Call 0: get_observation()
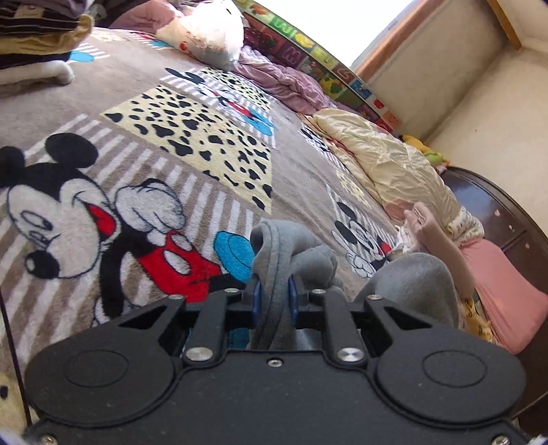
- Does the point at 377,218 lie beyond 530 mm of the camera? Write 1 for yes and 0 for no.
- 1
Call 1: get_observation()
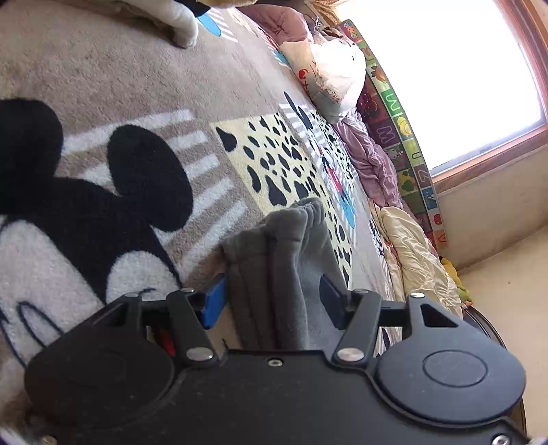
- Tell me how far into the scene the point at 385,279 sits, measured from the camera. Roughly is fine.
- Approximately 780 mm.
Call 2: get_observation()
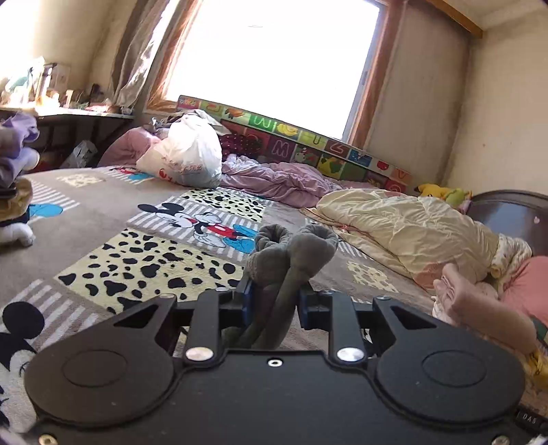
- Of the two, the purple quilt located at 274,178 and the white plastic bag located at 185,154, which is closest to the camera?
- The white plastic bag.
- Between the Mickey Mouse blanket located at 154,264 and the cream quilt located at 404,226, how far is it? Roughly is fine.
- Approximately 795 mm.
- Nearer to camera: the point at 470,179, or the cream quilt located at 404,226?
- The cream quilt located at 404,226.
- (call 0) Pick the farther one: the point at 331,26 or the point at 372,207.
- The point at 331,26.
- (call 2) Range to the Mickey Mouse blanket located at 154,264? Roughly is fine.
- Approximately 426 mm.
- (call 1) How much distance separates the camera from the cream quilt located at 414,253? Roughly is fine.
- Approximately 951 mm.
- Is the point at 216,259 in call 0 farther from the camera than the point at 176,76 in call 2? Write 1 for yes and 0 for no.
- 0
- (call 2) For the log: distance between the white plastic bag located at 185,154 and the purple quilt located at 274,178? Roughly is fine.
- Approximately 476 mm.
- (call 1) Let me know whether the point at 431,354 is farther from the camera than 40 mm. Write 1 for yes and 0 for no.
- 1
